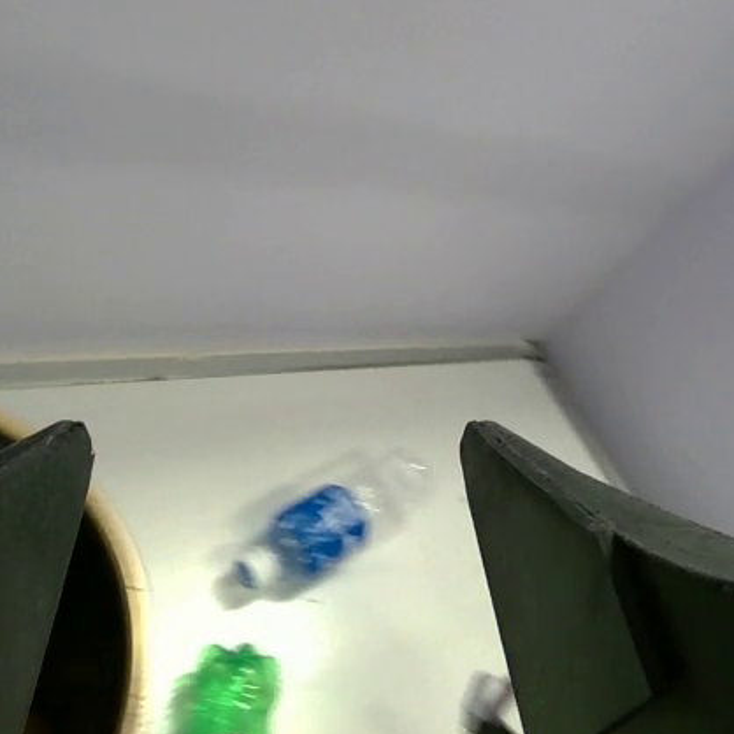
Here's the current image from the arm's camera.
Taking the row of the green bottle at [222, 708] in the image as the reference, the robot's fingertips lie above it.
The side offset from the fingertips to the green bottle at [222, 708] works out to 46 mm left.
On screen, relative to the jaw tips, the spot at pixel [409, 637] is lower.
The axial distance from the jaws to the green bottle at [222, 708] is 25 mm.
